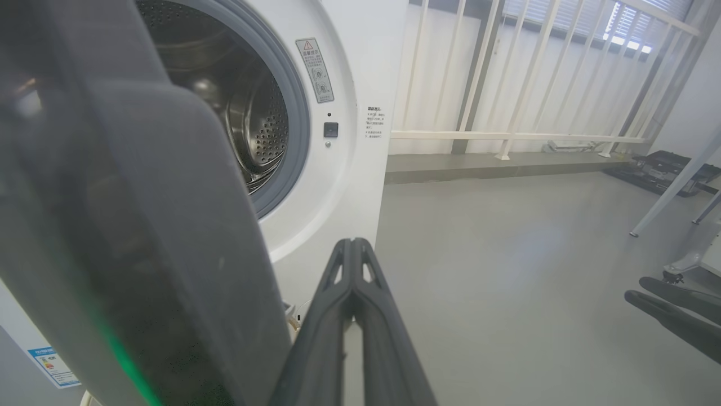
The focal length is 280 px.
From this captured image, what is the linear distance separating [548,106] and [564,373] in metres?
1.40

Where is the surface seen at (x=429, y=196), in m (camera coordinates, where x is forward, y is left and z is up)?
(1.282, -0.319, 0.002)

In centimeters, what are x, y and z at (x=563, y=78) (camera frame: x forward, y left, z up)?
(142.9, -107.2, 62.6)

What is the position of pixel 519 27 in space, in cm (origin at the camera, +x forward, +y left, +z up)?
(121.0, -70.9, 75.9)

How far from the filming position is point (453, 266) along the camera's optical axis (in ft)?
2.79

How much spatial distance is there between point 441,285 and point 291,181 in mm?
553

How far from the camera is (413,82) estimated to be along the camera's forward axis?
1.32 m

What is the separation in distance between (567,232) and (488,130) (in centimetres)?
71.1

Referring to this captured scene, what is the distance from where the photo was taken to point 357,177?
1.450ft

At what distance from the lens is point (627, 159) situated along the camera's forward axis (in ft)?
5.89

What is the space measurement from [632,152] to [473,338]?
2.17 meters

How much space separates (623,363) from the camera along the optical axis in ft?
1.95

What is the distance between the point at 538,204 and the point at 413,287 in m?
0.91

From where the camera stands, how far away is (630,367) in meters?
0.58

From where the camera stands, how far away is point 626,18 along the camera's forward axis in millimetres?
1335

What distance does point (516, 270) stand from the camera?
0.86 metres

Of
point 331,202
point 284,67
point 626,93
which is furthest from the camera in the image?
point 626,93

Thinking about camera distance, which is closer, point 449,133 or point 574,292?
point 574,292

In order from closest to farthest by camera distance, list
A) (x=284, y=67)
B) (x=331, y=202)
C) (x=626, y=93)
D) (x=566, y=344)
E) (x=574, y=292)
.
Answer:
1. (x=284, y=67)
2. (x=331, y=202)
3. (x=566, y=344)
4. (x=574, y=292)
5. (x=626, y=93)

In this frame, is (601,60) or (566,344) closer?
(566,344)

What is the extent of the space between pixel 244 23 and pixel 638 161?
94.93 inches

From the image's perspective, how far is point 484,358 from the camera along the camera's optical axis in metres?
0.59

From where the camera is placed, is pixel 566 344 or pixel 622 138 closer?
pixel 566 344
